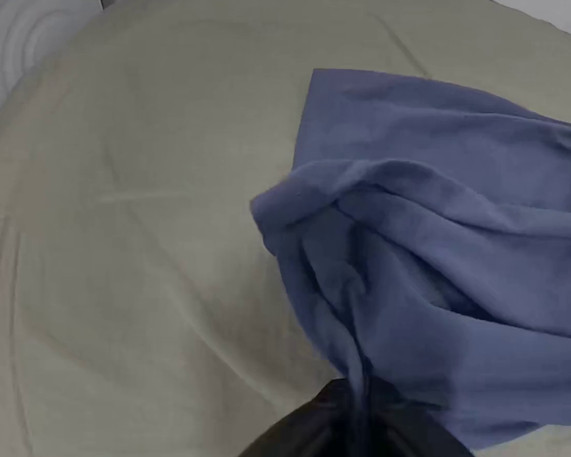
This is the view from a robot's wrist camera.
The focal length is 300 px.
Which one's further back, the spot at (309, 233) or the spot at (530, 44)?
the spot at (530, 44)
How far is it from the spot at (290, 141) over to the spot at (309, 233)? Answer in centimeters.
7.2 cm
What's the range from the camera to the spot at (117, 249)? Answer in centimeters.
16.9 cm
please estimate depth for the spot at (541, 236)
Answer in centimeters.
13.0 cm
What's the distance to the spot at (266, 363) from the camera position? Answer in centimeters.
12.5 cm
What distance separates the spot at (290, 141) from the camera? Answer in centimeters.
19.2 cm
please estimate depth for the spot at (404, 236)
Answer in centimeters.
14.5 cm
